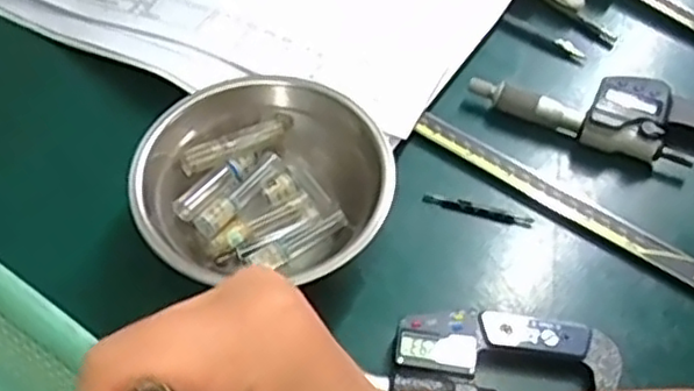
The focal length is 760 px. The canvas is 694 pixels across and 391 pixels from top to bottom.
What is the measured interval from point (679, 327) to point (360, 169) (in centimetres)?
18.2

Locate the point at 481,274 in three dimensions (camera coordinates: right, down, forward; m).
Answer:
(0.072, 0.042, 0.408)

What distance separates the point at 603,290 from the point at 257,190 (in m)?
0.192

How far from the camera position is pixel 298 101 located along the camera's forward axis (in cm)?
41.6

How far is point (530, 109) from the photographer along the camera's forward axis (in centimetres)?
44.9

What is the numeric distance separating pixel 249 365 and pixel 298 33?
330mm

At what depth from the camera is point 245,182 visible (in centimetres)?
40.9

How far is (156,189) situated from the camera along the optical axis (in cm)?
39.3

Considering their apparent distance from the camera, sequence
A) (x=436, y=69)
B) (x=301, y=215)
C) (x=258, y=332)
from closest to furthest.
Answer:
(x=258, y=332) → (x=301, y=215) → (x=436, y=69)

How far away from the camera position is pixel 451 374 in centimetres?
35.5

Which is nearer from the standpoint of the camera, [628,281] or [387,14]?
[628,281]

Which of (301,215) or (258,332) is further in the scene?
(301,215)

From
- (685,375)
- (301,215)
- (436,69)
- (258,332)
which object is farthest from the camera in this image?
(436,69)

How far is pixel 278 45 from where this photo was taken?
0.466 m

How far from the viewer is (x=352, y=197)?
41.0 centimetres

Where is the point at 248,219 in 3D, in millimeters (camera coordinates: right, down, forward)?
(-53, 13, 414)

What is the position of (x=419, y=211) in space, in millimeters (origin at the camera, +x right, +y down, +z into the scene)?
(40, 9, 423)

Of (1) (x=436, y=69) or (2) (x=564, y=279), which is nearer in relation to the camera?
(2) (x=564, y=279)

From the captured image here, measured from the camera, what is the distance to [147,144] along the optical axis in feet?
1.255

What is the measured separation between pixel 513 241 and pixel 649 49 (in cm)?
17.5

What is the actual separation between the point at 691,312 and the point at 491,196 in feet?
0.391

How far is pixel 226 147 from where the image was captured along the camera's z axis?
40.4cm

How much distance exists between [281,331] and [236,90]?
25.6 centimetres
